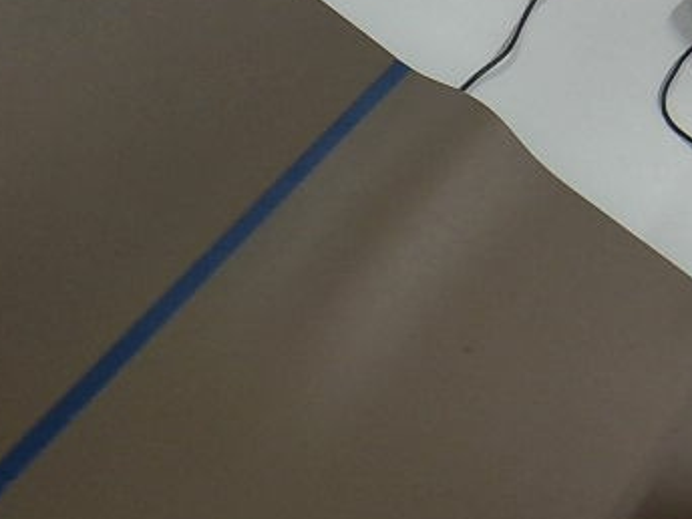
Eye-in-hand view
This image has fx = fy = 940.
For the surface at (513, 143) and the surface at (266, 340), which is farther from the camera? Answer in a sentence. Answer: For the surface at (513, 143) versus the surface at (266, 340), the deeper object is the surface at (513, 143).
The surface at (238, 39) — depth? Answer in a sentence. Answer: The camera depth at the surface at (238, 39) is 49.9 centimeters.
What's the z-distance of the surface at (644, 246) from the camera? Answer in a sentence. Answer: The z-distance from the camera to the surface at (644, 246) is 48.4 centimeters.
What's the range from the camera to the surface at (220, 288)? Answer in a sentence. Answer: From the look of it, the surface at (220, 288) is 43.1 centimeters from the camera.
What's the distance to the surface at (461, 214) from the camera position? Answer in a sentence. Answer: The distance between the lens and the surface at (461, 214) is 47.5 centimeters.
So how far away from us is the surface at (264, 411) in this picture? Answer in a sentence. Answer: Along the camera's viewing axis, the surface at (264, 411) is 40.8 centimeters out.
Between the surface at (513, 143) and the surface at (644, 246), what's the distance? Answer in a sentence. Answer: As the crow flies, the surface at (513, 143) to the surface at (644, 246) is 8.6 centimeters.
